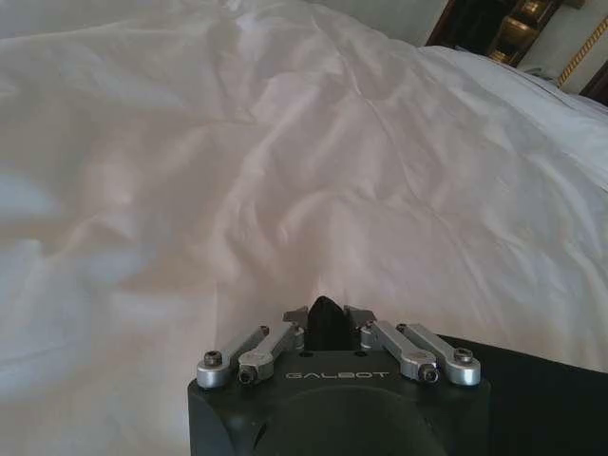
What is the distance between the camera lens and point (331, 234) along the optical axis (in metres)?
0.278

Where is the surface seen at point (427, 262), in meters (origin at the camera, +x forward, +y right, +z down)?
(0.295, 0.095, 0.023)

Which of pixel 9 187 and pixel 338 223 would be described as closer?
pixel 9 187

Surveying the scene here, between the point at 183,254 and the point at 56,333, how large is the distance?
75 millimetres

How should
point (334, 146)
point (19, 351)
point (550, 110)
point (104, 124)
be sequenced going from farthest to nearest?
point (550, 110) → point (334, 146) → point (104, 124) → point (19, 351)

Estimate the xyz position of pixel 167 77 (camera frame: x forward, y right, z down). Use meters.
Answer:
(0.382, -0.142, -0.159)

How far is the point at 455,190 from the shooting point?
0.441 meters

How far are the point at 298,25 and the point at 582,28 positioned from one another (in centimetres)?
211.5

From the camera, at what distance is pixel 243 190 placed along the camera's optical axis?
0.930 ft

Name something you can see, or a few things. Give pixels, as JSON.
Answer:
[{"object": "black fabric", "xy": [325, 313]}]

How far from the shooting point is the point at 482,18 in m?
3.101

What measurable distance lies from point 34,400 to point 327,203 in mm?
226

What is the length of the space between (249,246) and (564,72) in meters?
2.547

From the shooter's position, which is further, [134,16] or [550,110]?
[550,110]

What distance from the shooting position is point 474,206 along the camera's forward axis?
0.428 metres

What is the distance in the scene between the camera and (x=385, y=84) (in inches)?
28.11

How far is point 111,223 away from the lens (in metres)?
0.203

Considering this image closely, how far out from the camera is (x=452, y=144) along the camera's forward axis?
22.28 inches
